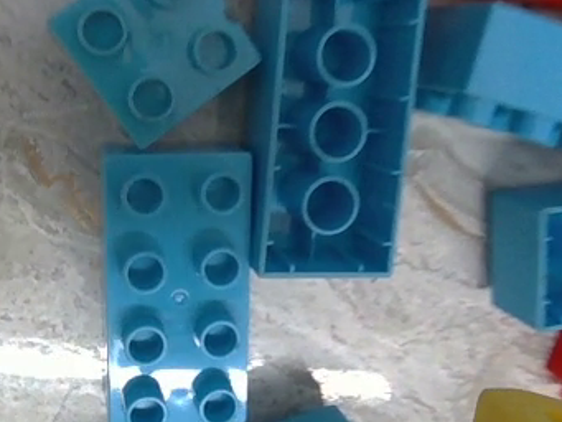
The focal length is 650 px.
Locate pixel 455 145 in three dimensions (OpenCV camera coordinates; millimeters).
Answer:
(45, -17, 175)

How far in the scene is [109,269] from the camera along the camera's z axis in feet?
0.437

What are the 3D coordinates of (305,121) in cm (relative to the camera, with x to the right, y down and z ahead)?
(0.5, -1.9, 13.8)

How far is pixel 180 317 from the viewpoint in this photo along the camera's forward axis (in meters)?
0.141

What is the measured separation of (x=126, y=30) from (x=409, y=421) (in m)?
0.134

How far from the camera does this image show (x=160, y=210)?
0.426 ft

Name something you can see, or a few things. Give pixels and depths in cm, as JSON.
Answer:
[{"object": "studs-up blue brick", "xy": [178, 289], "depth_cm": 13.9}]

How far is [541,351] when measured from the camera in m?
0.199

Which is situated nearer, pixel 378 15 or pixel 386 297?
pixel 378 15

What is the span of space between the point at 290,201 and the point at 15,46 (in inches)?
2.73

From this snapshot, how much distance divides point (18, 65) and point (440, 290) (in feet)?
0.406

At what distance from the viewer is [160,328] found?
13.6cm

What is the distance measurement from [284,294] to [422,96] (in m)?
0.060

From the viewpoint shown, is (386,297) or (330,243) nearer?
(330,243)

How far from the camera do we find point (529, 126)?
0.147 m

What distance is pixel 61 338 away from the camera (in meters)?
0.153

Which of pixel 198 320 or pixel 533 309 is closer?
pixel 198 320

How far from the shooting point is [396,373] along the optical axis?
18.5cm
